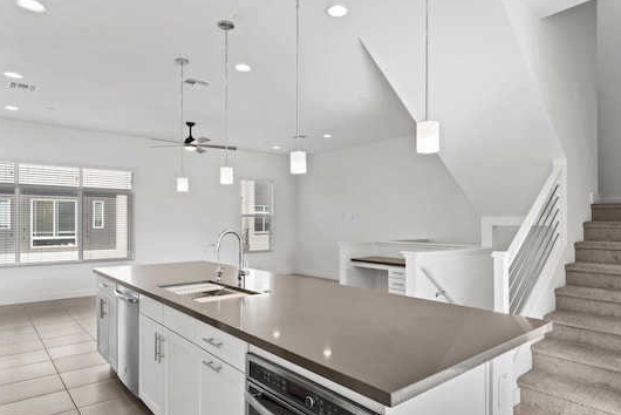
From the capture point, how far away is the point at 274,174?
9.59 m

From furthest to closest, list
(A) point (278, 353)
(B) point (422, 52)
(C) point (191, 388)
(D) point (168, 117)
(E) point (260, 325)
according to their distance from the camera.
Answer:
(D) point (168, 117), (B) point (422, 52), (C) point (191, 388), (E) point (260, 325), (A) point (278, 353)

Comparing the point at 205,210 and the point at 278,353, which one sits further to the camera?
the point at 205,210

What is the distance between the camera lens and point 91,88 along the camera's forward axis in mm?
5079

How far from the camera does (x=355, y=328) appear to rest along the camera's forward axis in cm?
165

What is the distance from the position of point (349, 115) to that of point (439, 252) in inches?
113

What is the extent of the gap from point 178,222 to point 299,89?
14.3ft

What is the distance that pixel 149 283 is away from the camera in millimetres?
2933

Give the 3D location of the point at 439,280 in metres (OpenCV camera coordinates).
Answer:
(1.33, 0.75, 4.05)

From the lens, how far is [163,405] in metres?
2.42

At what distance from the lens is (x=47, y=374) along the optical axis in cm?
366

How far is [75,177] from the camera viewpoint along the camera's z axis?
7.16 meters

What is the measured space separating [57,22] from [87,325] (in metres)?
3.62

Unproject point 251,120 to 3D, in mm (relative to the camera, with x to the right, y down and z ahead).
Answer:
(-935, -1390, 6551)

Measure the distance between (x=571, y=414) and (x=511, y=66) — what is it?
2756mm

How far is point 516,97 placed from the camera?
3639 mm

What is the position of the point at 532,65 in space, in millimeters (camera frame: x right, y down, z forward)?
(1922, -1229, 3419)

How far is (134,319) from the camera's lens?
2.92 metres

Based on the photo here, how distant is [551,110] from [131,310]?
396 centimetres

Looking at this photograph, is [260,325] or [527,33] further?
[527,33]

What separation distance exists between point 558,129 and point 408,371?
354 centimetres

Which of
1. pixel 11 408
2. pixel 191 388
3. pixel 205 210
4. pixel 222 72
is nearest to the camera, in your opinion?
pixel 191 388
